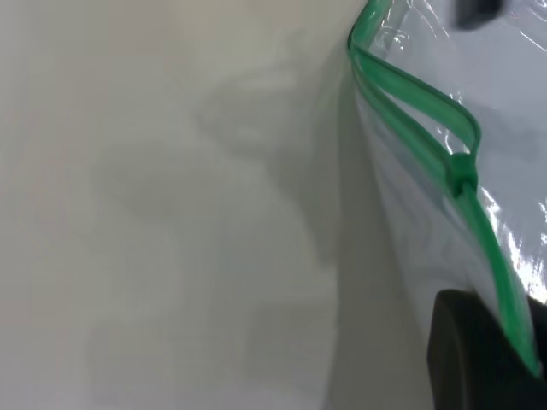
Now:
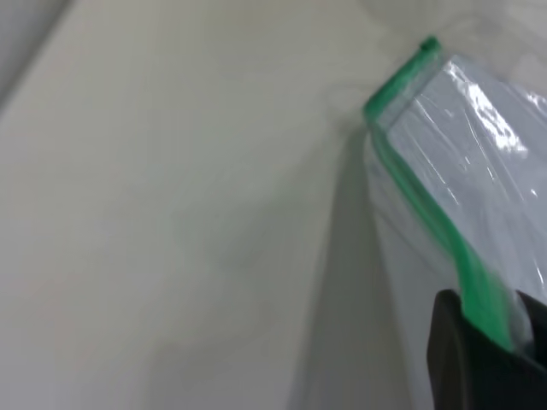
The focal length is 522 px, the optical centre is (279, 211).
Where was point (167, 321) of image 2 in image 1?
out of view
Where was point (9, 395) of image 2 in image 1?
out of view
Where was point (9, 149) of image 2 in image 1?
out of view
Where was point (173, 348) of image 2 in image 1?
out of view
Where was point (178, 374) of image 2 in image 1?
out of view
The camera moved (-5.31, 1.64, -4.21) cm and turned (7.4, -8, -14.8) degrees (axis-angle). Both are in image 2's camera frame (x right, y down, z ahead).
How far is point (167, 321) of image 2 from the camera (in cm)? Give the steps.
Match in image 1: out of view, so can't triangulate
Estimated depth: about 23.1 cm
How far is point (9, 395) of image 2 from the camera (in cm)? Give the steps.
Match in image 1: out of view, so can't triangulate
Estimated depth: about 20.6 cm
